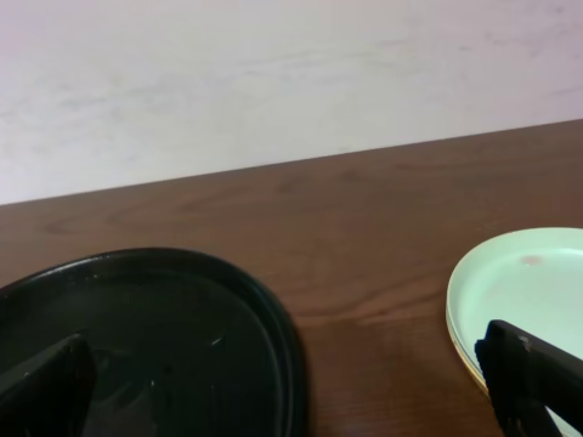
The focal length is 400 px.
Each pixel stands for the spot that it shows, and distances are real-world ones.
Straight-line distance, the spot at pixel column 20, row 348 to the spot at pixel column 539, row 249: 454 mm.
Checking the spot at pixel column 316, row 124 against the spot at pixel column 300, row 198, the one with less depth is the spot at pixel column 300, row 198.
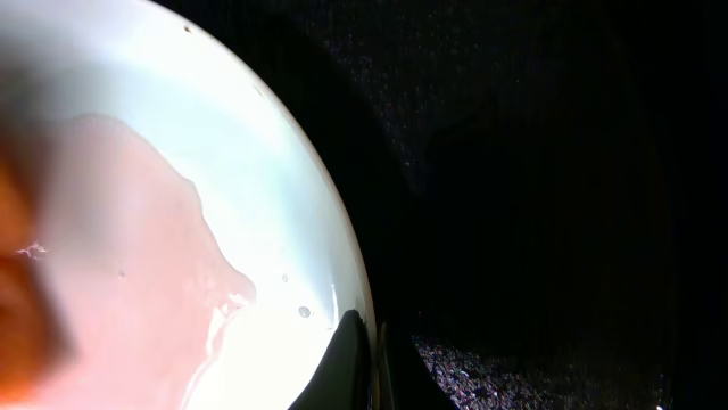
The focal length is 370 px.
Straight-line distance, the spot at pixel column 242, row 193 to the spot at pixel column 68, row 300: 74 mm.
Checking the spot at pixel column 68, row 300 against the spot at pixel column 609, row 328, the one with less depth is the spot at pixel column 609, row 328.
